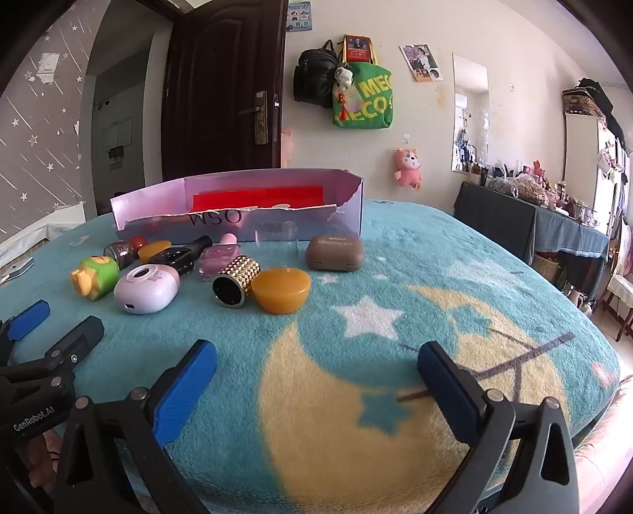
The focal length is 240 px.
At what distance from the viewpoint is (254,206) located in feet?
1.345

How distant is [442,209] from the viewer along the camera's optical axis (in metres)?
1.372

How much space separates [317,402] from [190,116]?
1.425 meters

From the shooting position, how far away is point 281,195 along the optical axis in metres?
0.425

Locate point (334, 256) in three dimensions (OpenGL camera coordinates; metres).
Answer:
(0.014, 0.014, -0.189)

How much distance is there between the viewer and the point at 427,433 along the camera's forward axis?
7.2 cm

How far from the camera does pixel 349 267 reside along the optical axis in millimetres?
189

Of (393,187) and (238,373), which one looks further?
(393,187)

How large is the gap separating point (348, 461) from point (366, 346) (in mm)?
62

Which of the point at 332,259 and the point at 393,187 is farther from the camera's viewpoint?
the point at 393,187

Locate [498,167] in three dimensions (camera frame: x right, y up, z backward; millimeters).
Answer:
(1172, 690, -1126)

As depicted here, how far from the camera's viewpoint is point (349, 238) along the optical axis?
0.696 feet

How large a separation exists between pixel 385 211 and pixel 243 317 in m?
0.341

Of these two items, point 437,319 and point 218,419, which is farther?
point 437,319

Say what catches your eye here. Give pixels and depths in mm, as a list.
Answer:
- blanket (396, 277): 186 mm

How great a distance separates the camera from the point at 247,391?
9.2 cm

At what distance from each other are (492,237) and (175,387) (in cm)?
134.9

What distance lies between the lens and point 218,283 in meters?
0.143
